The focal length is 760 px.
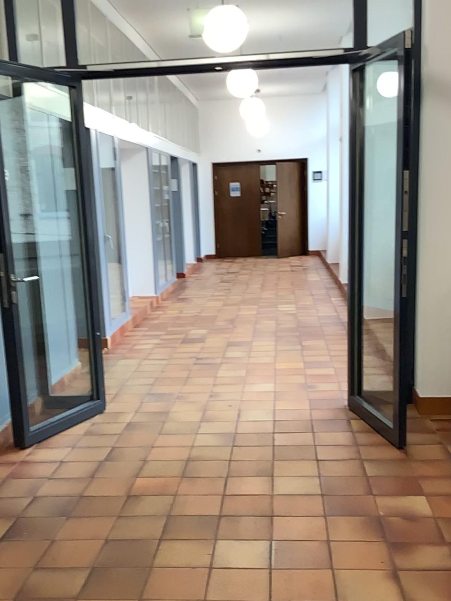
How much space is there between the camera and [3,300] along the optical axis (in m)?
4.57

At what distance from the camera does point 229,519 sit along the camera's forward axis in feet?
11.5

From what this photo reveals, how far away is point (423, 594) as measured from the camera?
2.79 m

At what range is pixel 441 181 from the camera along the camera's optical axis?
16.5ft

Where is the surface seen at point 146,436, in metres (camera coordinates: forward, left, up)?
(4.73, 0.49, -0.85)

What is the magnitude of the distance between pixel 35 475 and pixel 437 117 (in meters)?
3.33

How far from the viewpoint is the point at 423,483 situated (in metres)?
3.85

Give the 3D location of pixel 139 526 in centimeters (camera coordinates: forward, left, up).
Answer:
(345, 40, -104)

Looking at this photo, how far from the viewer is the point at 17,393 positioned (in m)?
4.72

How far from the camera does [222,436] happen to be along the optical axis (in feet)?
15.3

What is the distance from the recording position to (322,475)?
3.99 metres

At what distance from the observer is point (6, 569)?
10.0ft

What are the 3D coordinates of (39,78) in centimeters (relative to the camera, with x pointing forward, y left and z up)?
(477, 115, 137)
